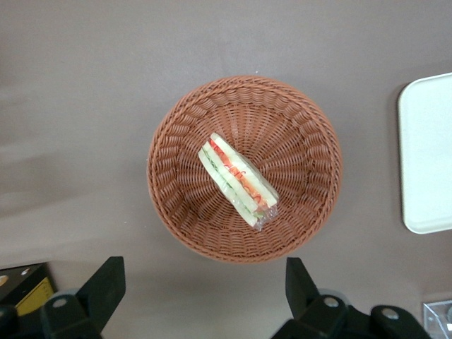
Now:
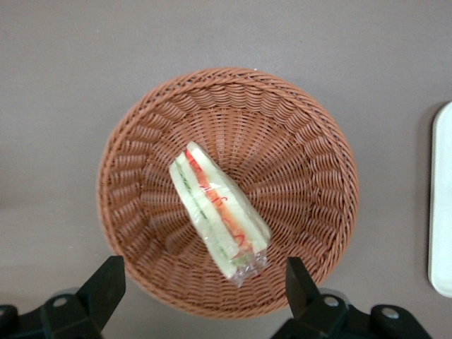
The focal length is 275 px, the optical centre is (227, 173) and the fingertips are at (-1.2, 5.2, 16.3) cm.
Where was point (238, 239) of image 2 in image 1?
[256, 199]
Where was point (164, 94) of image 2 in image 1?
[192, 100]
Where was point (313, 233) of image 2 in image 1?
[311, 194]
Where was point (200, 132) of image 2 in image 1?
[218, 124]
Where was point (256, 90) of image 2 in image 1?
[259, 90]
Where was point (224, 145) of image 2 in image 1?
[238, 133]
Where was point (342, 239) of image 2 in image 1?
[332, 195]
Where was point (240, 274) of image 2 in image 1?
[260, 223]
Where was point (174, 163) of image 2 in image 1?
[201, 150]
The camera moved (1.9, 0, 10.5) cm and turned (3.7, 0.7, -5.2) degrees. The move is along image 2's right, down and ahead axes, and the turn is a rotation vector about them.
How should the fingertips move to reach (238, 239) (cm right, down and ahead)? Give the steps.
Same point in image 1: (256, 199)
Lens distortion: small
Corrected for the turn = (256, 199) rotated by (-3.7, -0.7, 5.2) degrees = (250, 219)
Shift in y = 219 - 239 = -20 px
Pixels from centre = 219 - 173 = 46 px
Depth = (focal length · move down - pixels from centre · move ahead) / shift = (275 · 0 - 46 · 10.5) / (-20) = (0 - 483) / (-20) = -483 / (-20) = 24.1 cm
Right of the camera = (x - centre x) · depth / focal length = (238 - 227) · 24.1 / 275 = 1.0 cm
Down from the camera = (y - centre y) · depth / focal length = (239 - 173) · 24.1 / 275 = 5.8 cm
Offset = (right, down, depth) - fingertips = (1.0, 5.8, 24.1) - (-1.2, 5.2, 16.3) = (2.2, 0.6, 7.8) cm
Between the fingers? no
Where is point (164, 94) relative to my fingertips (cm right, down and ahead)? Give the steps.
Same point in image 1: (192, 100)
Lens distortion: small
Corrected for the turn = (192, 100) rotated by (-3.7, -0.7, 5.2) degrees = (195, 116)
Shift in x = 195 - 164 = 31 px
Pixels from centre = 195 - 227 = -32 px
Depth = (focal length · move right - pixels from centre · move ahead) / shift = (275 · 1.9 - (-32) · 10.5) / 31 = (522.5 - (-336)) / 31 = 858.5 / 31 = 27.7 cm
Right of the camera = (x - centre x) · depth / focal length = (164 - 227) · 27.7 / 275 = -6.3 cm
Down from the camera = (y - centre y) · depth / focal length = (94 - 173) · 27.7 / 275 = -8.0 cm
Offset = (right, down, depth) - fingertips = (-6.3, -8.0, 27.7) - (-1.2, 5.2, 16.3) = (-5.1, -13.2, 11.4) cm
Between the fingers? no
